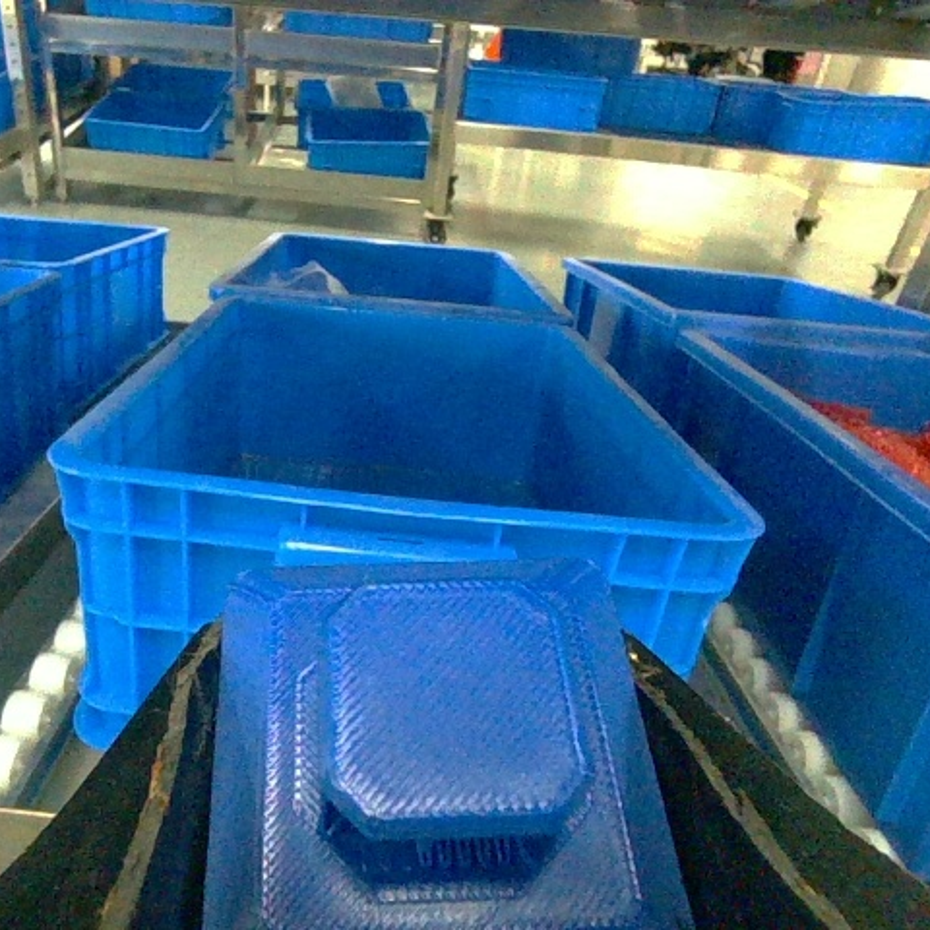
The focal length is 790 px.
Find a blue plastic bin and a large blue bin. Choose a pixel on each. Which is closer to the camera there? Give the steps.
Blue plastic bin: at (394, 793), depth: about 6.5 cm
Large blue bin: at (380, 272), depth: about 113.1 cm
Comparison: 6.5 < 113.1
Closer: blue plastic bin
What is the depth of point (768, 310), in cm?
117.0
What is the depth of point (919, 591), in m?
0.39
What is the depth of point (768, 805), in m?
0.07
